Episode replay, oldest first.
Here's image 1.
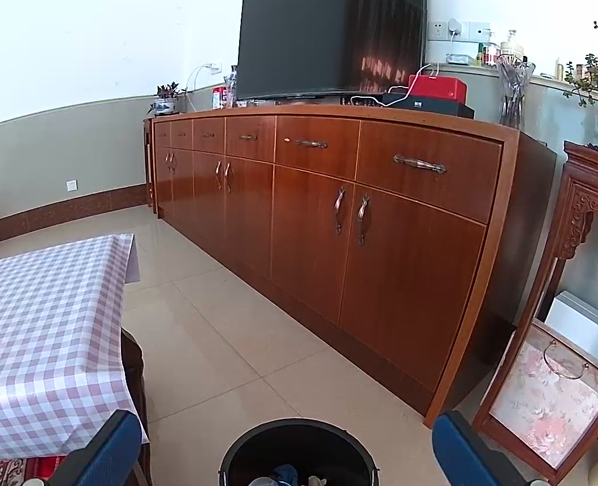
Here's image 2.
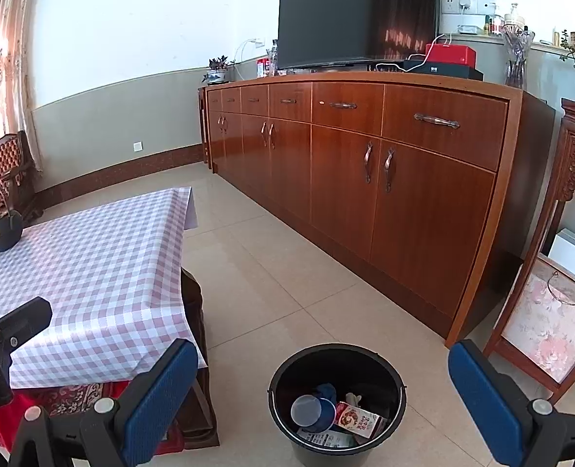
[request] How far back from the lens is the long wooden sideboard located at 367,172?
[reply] 950 millimetres
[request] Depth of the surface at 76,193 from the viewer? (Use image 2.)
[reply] 2425 millimetres
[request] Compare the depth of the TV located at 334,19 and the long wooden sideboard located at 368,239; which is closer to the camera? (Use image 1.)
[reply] the long wooden sideboard
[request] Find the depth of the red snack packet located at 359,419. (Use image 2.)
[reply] 485 millimetres
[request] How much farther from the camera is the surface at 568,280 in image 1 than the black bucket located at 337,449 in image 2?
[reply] 408 millimetres
